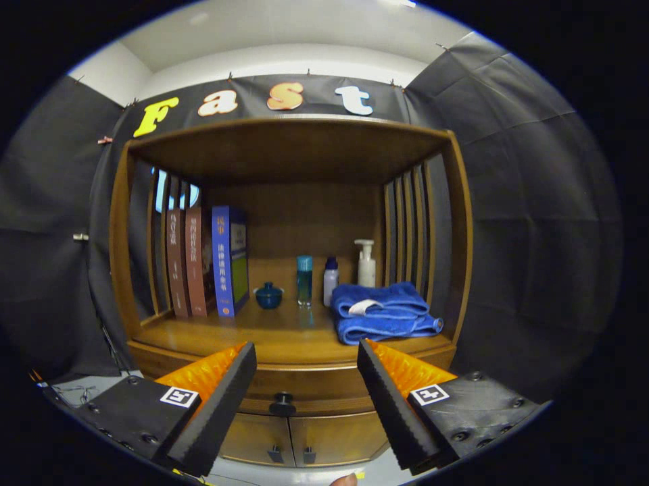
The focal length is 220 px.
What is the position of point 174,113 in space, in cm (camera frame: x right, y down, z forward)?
(-82.8, -87.8, 82.0)

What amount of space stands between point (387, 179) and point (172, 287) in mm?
589

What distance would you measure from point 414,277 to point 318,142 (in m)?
0.345

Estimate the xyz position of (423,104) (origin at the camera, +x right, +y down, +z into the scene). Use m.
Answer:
(0.571, -0.891, 0.902)

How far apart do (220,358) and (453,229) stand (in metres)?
0.344

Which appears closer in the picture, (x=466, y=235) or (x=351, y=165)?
(x=466, y=235)

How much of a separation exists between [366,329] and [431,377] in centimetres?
23.6

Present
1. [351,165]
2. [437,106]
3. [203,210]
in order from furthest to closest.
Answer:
1. [437,106]
2. [351,165]
3. [203,210]

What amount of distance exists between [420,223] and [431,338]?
0.814ft

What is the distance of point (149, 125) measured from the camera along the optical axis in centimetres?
78.8

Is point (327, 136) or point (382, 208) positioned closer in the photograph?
point (327, 136)

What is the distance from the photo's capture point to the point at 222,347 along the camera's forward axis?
274mm

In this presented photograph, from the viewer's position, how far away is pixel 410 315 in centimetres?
32.0

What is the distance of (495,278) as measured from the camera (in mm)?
635

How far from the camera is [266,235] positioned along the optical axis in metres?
0.586

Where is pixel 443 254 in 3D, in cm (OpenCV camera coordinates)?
(50.3, 5.2, 84.2)

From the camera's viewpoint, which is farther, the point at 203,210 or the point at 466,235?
the point at 203,210

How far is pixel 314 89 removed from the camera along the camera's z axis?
0.936 metres

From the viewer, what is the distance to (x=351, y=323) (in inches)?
12.18

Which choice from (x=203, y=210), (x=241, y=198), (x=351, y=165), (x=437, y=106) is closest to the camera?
(x=203, y=210)

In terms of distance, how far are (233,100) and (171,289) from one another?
44.50 inches

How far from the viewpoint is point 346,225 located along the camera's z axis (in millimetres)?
606

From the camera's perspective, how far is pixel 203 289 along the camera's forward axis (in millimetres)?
404
